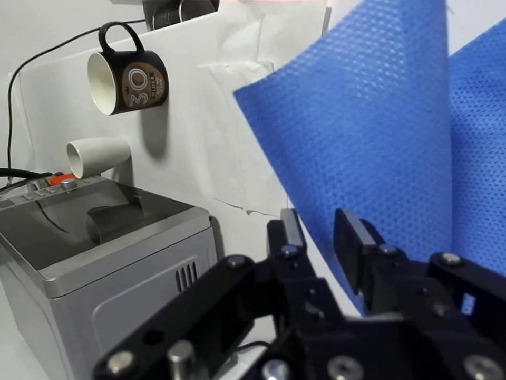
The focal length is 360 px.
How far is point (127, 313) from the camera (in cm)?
47.8
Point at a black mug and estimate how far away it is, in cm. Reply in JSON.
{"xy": [126, 73], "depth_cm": 50.9}
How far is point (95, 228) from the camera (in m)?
0.543
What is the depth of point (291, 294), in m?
0.097
